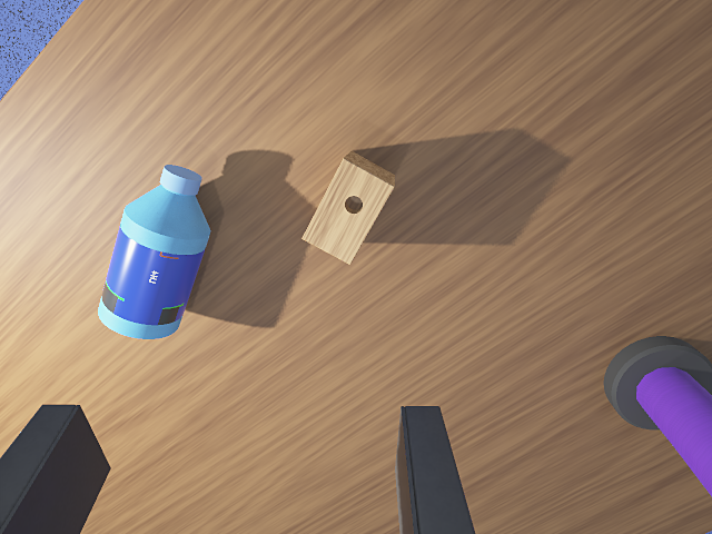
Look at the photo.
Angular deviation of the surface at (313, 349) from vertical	90 deg
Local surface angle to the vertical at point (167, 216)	50 deg
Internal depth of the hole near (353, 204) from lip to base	15 millimeters
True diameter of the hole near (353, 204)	13 millimeters
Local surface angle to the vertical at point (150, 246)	82 deg
